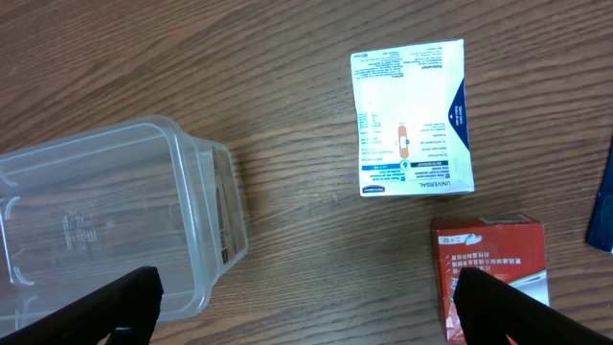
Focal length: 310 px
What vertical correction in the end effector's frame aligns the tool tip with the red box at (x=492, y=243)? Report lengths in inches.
In the tool frame, the vertical correction needed to align with the red box at (x=492, y=243) is 2.7 inches down.

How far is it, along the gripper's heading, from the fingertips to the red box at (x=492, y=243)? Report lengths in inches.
The red box lies ahead of the gripper tips, along the gripper axis, by 4.3 inches.

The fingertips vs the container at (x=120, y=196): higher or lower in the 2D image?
The fingertips are lower in the 2D image.

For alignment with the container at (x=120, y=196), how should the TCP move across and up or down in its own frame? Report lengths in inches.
To line the gripper up with the container at (x=120, y=196) in its own frame, it should move 7.7 inches left and 3.5 inches down.

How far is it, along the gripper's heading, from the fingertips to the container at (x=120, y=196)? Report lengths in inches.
Ignoring sideways offset, the container at (x=120, y=196) is ahead of the fingertips along the gripper's axis by 8.3 inches.

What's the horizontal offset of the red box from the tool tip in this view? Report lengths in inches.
The side-to-side move that centers the gripper on the red box is 5.3 inches right.

